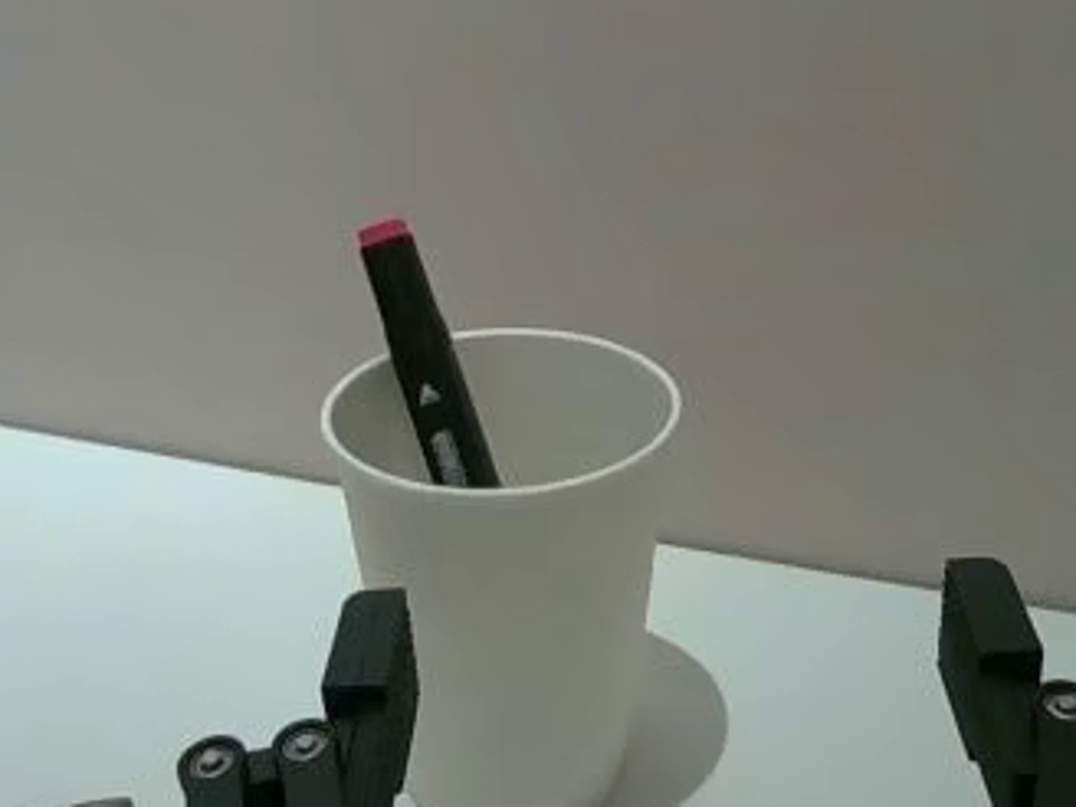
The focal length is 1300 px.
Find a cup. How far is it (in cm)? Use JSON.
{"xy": [526, 579], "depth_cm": 29.0}
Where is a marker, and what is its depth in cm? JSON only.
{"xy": [424, 349], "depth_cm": 33.5}
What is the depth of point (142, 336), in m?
0.503
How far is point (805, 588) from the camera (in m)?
0.435
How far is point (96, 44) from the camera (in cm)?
45.8
